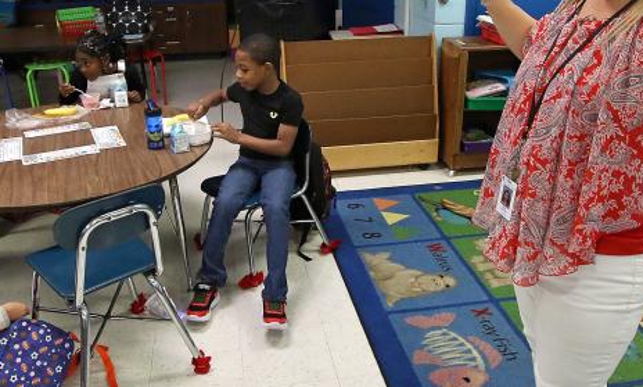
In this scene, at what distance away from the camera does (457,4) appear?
389 cm

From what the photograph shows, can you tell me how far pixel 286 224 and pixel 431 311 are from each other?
675 mm

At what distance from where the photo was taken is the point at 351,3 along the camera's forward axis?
5.48 metres

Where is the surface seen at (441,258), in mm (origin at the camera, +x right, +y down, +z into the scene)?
(540, 296, 2979)

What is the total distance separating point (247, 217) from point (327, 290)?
1.54 ft

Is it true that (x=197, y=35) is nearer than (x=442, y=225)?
No

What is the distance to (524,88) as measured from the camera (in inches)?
49.9

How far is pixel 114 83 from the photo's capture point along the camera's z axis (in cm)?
322

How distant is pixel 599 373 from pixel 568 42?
2.15ft

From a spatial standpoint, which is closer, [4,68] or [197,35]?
[4,68]

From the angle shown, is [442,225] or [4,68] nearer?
[442,225]

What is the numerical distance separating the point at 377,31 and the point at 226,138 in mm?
1924

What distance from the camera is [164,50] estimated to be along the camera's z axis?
676cm

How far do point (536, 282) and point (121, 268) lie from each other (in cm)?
135

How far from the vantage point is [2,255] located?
121 inches

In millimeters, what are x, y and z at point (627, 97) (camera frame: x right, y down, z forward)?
(496, -156, 1082)

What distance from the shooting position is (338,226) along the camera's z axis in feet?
10.8

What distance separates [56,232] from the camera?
6.18 ft

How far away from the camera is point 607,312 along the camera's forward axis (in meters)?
1.26

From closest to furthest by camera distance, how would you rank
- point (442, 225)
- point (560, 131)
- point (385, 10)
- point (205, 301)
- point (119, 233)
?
point (560, 131)
point (119, 233)
point (205, 301)
point (442, 225)
point (385, 10)

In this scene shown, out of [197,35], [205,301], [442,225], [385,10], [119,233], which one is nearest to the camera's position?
[119,233]

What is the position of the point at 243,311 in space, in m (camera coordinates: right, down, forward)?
(-0.32, 0.48, 2.65)

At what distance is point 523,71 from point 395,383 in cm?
129
